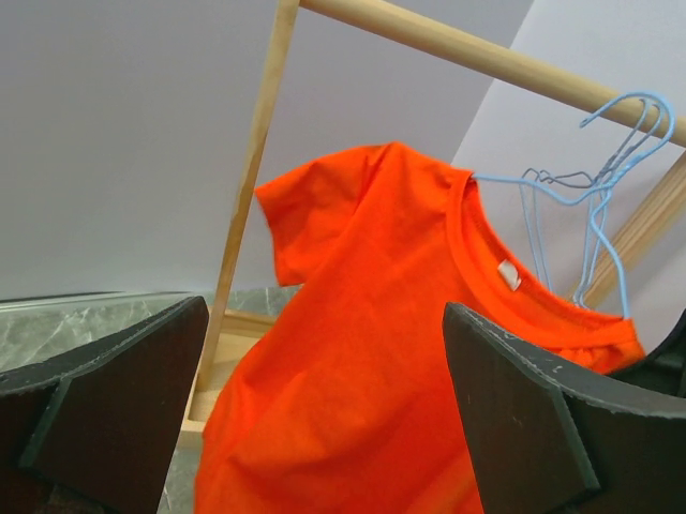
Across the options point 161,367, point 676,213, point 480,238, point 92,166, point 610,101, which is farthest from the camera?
point 92,166

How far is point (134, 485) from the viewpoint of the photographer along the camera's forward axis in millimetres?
99

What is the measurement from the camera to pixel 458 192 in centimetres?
38.1

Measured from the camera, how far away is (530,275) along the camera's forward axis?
342 millimetres

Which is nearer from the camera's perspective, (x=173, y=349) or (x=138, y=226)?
(x=173, y=349)

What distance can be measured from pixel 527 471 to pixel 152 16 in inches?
24.92

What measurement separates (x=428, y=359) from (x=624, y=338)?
0.495 feet

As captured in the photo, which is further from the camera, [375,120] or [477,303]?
[375,120]

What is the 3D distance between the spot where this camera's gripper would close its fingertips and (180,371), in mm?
51

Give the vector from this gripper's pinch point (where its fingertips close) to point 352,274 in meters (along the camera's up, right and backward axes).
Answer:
(0.002, 0.017, -0.286)

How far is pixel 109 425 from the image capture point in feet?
0.29

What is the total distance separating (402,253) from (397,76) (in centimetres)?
45.3

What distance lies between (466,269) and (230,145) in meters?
0.47

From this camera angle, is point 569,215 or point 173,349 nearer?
point 173,349

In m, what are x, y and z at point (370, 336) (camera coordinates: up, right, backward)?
(-0.076, 0.028, -0.413)

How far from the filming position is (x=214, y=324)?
567 mm

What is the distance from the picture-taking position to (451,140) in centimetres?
88.5

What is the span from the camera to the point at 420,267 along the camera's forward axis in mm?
391

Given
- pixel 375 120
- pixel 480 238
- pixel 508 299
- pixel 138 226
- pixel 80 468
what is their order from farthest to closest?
pixel 375 120, pixel 138 226, pixel 480 238, pixel 508 299, pixel 80 468

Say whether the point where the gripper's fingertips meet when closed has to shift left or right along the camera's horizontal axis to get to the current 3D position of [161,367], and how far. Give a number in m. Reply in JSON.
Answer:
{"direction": "left", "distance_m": 0.043}

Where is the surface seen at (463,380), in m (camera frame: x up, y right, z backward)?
(-0.036, 0.036, -0.124)

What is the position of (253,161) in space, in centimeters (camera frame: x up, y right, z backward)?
(10.1, -9.1, -43.1)

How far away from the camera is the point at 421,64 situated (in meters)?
0.74

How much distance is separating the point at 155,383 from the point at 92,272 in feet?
2.36

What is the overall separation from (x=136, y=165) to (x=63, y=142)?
0.318ft

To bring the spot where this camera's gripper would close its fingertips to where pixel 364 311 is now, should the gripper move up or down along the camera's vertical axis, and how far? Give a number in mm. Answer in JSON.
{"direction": "down", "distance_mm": 34}

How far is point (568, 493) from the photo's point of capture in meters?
0.07
